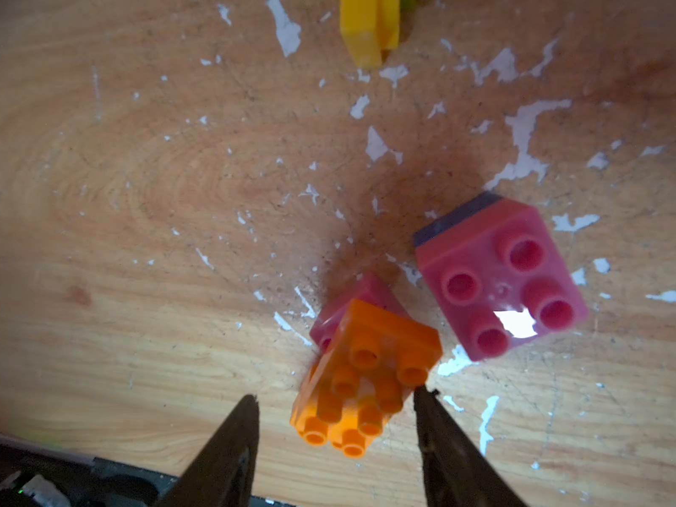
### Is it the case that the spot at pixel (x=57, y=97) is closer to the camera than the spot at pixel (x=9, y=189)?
yes

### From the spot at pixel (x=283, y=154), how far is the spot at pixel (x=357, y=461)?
0.147 meters

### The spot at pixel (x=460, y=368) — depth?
0.124 meters

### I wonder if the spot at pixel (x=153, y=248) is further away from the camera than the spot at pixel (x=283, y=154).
yes

